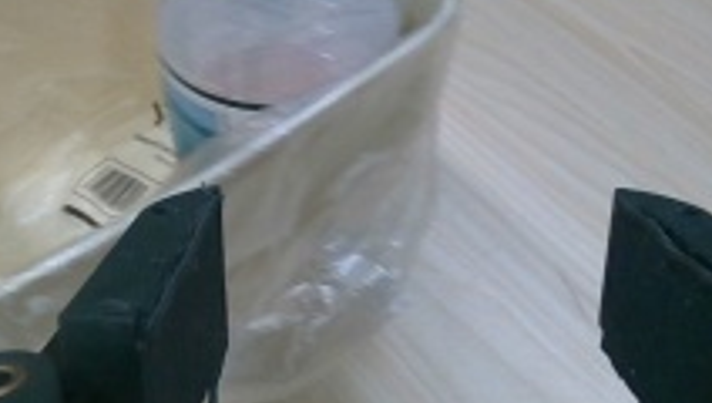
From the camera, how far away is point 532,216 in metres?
0.315

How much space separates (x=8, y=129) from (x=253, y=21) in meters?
0.165

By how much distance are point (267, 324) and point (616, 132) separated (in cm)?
22.6

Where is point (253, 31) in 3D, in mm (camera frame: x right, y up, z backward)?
(-24, 39, -169)

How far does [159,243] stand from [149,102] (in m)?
0.257

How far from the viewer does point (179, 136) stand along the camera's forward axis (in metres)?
0.195

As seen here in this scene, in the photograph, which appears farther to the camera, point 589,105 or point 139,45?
point 589,105

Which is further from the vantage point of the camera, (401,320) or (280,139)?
(401,320)

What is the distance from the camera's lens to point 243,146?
0.478ft

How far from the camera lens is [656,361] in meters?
0.089

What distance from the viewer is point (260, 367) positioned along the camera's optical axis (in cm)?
18.2

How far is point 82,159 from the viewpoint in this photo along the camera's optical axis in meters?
0.313

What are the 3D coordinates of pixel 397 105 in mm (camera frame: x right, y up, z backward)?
(10, 23, -173)

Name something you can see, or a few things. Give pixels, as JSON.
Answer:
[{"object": "smooth label band", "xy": [270, 41]}, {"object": "clear liner", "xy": [347, 277]}]

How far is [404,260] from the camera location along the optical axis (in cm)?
20.1

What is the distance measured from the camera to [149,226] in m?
0.089

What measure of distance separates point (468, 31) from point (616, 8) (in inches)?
3.37

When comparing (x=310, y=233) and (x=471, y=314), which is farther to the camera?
(x=471, y=314)
